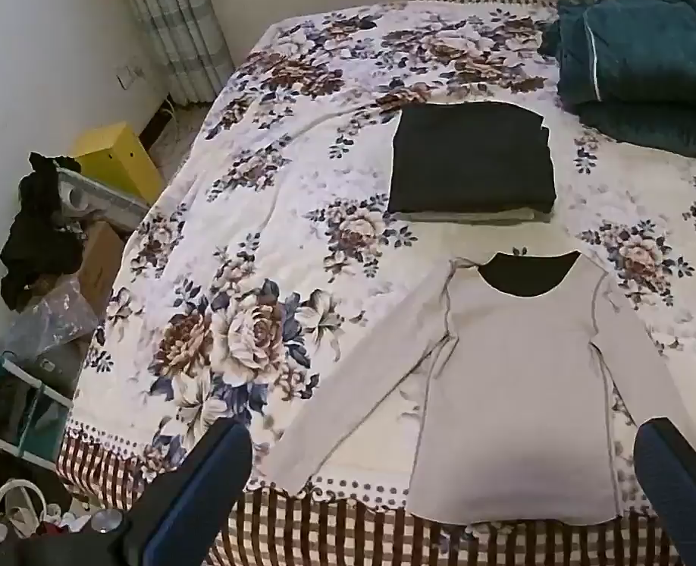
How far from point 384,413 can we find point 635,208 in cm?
68.4

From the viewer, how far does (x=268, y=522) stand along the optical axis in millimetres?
687

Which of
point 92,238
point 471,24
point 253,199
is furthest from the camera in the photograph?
point 92,238

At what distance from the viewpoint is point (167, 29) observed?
1.907 meters

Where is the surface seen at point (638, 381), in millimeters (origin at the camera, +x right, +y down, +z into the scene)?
(482, 169, 662)

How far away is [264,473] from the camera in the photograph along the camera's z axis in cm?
72.7

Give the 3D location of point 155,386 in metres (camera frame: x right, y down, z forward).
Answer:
(-0.397, 0.203, 0.871)

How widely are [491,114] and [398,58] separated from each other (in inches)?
21.23

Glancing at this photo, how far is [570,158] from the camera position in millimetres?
956

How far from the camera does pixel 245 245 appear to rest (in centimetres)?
100.7

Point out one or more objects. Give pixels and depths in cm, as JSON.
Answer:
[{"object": "pale long-sleeved shirt", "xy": [515, 375], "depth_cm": 72.4}, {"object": "bed", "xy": [225, 330], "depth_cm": 90.1}]

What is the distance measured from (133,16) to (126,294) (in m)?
1.687

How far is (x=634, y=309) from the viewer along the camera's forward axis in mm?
740

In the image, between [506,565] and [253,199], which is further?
[253,199]

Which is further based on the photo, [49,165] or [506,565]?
[49,165]

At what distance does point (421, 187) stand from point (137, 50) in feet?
6.381

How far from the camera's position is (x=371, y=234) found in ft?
3.109

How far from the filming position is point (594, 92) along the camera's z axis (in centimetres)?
91.5
